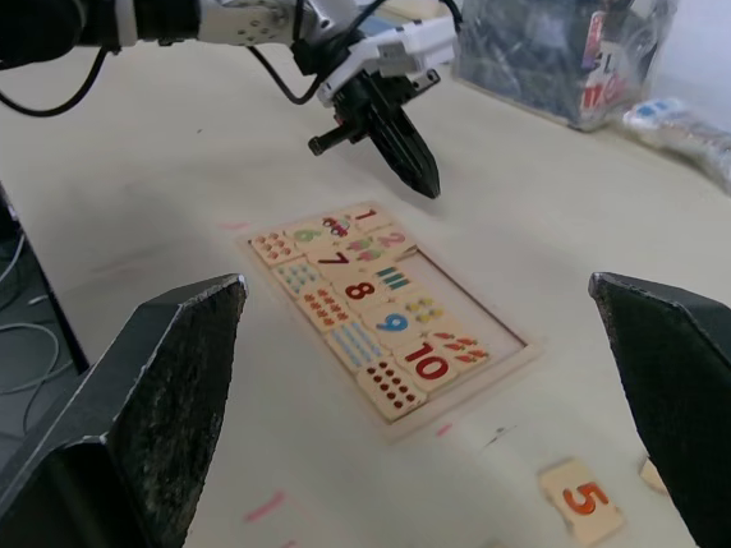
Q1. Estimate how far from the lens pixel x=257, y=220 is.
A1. Approximately 40.7 centimeters.

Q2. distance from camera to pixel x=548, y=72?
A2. About 60.5 centimeters.

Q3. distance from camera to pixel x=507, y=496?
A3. About 24.6 centimeters.

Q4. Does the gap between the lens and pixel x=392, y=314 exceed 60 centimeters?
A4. No.

